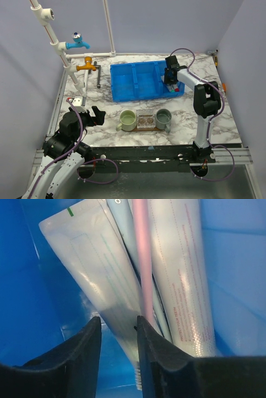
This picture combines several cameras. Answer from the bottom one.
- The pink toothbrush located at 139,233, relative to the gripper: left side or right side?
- Right.
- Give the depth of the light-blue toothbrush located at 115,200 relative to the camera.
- About 13.0cm.
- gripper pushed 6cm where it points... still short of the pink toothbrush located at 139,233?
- No.
